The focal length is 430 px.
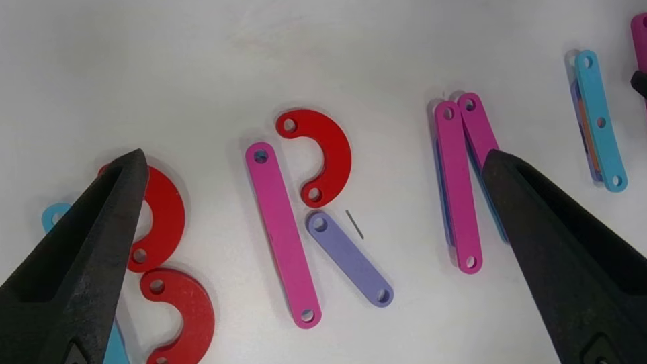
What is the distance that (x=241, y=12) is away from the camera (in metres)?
0.29

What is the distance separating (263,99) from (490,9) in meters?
0.20

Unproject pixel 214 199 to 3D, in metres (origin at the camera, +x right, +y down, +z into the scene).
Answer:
(-0.073, 0.012, 0.284)

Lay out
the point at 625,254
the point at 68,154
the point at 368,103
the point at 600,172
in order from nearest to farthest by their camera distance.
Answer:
the point at 625,254, the point at 68,154, the point at 368,103, the point at 600,172

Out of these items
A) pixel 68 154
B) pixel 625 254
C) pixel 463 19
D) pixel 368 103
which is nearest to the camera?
pixel 625 254

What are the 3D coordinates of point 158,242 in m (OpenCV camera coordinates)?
(-0.104, 0.038, 0.266)

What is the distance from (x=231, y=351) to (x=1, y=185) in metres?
0.18

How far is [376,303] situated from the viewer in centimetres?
31.9

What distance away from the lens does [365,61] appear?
0.32m

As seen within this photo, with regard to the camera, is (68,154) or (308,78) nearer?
(68,154)

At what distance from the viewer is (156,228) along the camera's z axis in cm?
26.5

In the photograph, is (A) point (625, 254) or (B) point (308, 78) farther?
(B) point (308, 78)

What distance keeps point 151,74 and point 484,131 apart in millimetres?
242

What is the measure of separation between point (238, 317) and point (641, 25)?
0.41 m

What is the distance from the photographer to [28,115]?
0.25m

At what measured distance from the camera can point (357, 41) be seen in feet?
1.03

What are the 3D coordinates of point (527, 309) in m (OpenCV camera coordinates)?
(0.165, 0.104, 0.366)

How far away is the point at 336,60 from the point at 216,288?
179 millimetres

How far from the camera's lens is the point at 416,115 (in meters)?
0.33

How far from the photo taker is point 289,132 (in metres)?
0.30

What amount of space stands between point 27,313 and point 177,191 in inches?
8.14

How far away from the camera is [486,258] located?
0.35 metres
